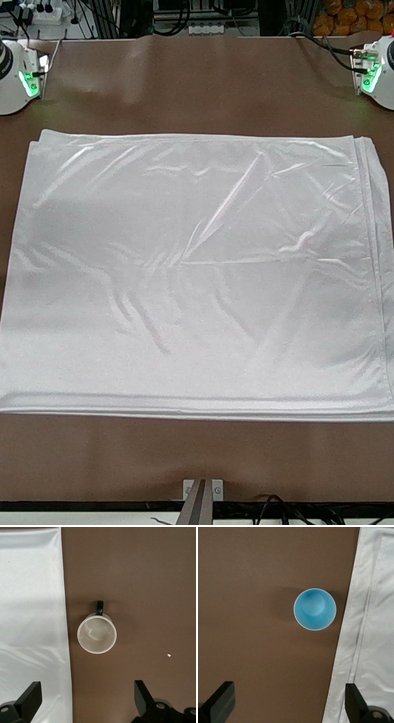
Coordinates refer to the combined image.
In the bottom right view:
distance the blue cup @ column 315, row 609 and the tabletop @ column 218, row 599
21.9 cm

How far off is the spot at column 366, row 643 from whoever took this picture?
42.9 cm

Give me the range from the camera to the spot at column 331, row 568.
39.9 cm

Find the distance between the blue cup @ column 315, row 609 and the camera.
41.9 cm

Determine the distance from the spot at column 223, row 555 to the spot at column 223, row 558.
0.5 cm

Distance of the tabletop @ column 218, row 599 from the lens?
42.6 cm

